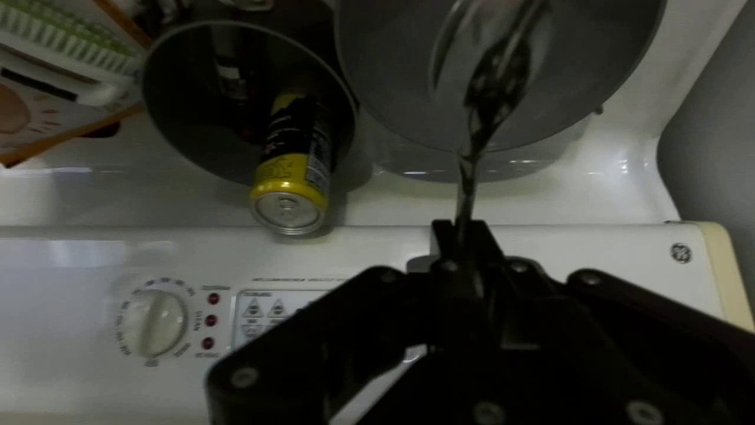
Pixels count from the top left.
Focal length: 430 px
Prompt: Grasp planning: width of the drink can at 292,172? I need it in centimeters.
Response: 5.3 centimeters

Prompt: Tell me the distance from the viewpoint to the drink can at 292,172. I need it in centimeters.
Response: 31.5 centimeters

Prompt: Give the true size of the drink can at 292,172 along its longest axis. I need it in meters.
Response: 0.124 meters

